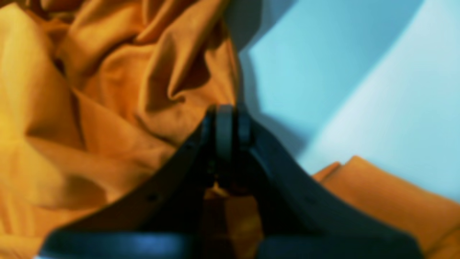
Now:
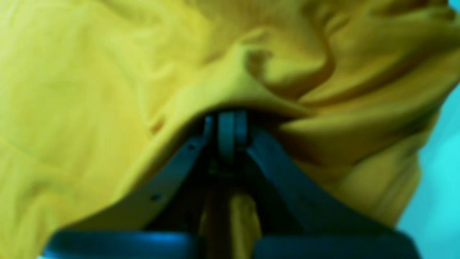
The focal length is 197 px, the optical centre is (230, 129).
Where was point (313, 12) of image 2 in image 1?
out of view
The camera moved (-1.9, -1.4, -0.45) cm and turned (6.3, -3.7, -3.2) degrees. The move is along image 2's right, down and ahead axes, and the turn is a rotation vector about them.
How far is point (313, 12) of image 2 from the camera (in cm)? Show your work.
In image 1: out of view, so can't triangulate
Depth ≈ 11.8 cm
